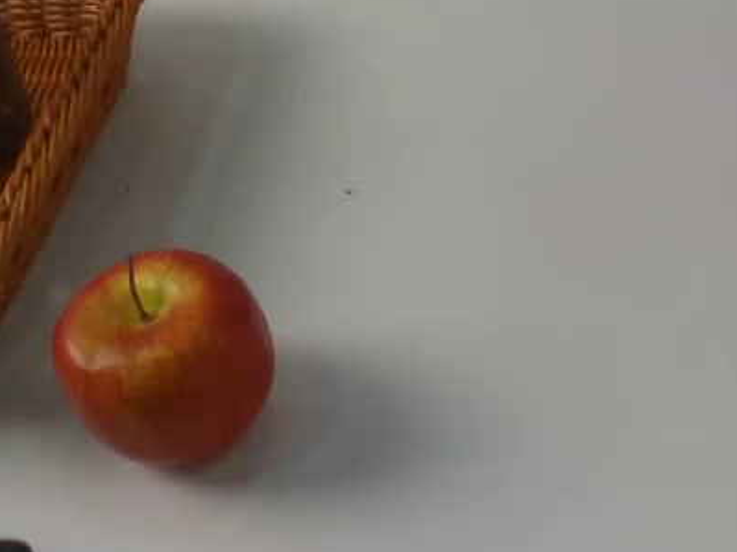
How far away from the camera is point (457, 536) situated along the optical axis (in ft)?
1.391

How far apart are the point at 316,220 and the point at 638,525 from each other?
217 mm

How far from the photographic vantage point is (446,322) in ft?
1.624

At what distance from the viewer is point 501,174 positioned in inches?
21.85

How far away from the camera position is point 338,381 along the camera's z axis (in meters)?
0.480

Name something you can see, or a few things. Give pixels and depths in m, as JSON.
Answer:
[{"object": "apple", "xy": [165, 357], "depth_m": 0.416}]

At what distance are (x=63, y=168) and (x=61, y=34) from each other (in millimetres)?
137

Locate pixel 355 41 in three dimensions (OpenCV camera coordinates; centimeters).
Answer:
(-0.7, -13.4, 64.8)

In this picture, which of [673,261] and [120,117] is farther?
[120,117]

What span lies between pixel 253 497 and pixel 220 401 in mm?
46

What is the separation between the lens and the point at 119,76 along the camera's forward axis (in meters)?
0.623

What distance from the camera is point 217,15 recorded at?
68.1cm

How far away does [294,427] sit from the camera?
46.7 cm

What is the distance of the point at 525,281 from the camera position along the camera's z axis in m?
0.505

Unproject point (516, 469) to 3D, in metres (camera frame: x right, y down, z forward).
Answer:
(0.058, 0.076, 0.440)

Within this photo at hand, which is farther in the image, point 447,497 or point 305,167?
point 305,167

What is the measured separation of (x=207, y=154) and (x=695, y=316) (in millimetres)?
263

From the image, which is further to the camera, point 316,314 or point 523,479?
point 316,314
